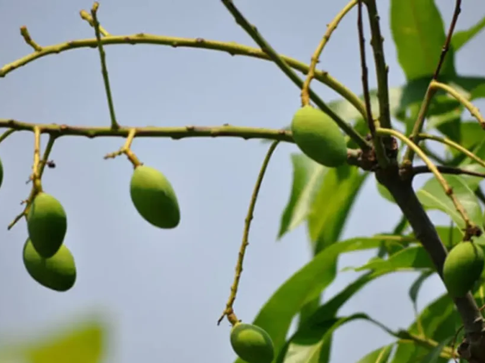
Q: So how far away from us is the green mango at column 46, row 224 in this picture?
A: 98.0 centimeters
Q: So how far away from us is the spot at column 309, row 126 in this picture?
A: 96.3 centimeters
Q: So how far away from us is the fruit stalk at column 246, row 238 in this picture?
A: 114.4 centimeters
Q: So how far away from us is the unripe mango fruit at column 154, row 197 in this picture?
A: 98.9 centimeters
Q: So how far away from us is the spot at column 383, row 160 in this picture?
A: 109.6 centimeters
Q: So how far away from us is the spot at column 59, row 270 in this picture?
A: 102.0 centimeters
